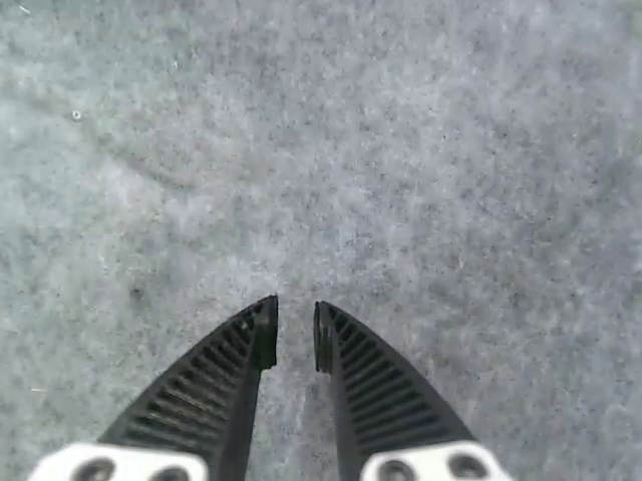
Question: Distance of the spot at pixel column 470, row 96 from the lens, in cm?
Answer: 15.9 centimetres.

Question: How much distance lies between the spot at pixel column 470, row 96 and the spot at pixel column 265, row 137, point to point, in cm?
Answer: 7.3 centimetres.

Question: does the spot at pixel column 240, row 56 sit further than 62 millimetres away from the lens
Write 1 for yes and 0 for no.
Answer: 1

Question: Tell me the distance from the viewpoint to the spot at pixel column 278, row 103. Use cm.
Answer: 15.3 centimetres.

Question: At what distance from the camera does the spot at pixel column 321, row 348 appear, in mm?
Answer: 118 millimetres.

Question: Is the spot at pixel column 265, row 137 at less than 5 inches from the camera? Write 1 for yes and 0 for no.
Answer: 0

